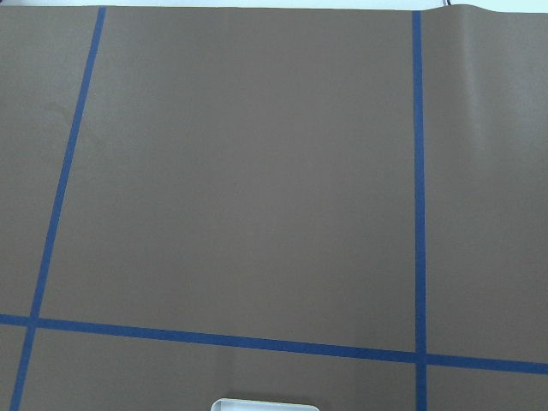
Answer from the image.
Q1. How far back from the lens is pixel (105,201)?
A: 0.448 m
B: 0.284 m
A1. A

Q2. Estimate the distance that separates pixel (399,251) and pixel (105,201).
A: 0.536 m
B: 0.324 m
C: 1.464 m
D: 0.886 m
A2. B

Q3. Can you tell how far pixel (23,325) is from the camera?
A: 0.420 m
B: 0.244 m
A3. A

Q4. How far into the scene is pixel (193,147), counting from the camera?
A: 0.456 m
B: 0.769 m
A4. A

